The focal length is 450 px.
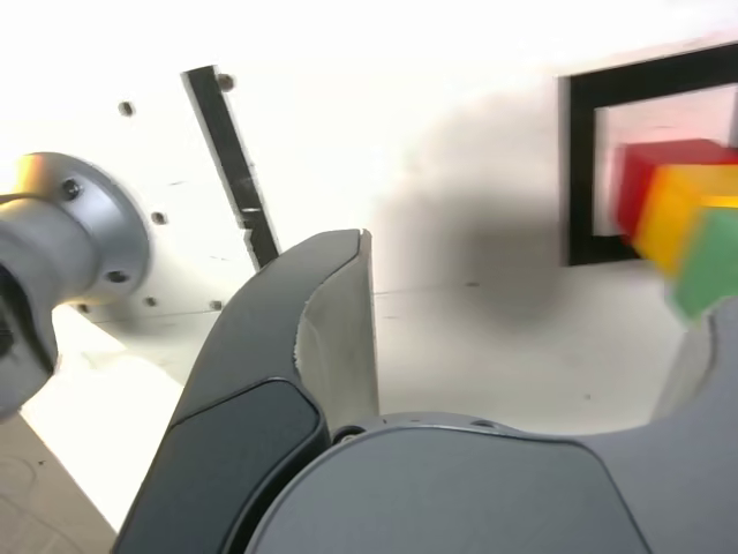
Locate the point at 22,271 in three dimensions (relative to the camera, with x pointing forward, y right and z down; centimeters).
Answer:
(23.3, -18.0, -0.3)

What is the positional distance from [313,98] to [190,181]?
9.3 cm

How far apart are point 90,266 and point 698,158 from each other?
1.088ft

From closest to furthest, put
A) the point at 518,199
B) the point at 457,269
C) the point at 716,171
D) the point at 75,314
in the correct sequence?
1. the point at 716,171
2. the point at 518,199
3. the point at 457,269
4. the point at 75,314

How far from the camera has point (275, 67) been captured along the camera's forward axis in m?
0.233

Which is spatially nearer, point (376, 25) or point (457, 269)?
point (376, 25)

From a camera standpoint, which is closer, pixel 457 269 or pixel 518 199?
pixel 518 199

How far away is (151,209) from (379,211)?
146 millimetres

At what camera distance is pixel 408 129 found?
0.239 metres

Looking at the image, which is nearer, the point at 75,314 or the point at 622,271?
the point at 622,271

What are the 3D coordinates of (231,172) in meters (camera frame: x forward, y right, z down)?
(0.266, -0.080, -0.062)

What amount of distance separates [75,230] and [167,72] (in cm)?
11.0

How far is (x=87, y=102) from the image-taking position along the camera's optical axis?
25.5 centimetres

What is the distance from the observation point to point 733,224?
151 millimetres

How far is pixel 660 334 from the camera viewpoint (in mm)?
281

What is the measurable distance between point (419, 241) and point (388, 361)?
3.82 inches

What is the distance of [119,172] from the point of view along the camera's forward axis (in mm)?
276

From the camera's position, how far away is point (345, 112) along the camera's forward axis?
0.239m

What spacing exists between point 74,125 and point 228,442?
274mm

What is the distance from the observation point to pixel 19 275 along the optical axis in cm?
23.0

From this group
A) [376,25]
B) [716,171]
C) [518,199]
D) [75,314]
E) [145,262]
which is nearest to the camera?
[716,171]

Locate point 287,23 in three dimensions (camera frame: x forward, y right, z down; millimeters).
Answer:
(222, -39, -126)

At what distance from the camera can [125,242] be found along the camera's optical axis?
0.285m
